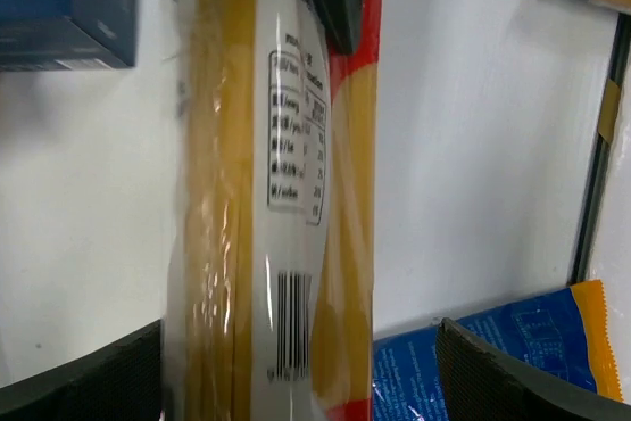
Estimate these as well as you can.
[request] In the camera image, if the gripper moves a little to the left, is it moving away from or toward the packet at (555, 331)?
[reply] away from
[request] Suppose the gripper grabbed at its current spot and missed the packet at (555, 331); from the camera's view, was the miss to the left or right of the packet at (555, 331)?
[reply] left
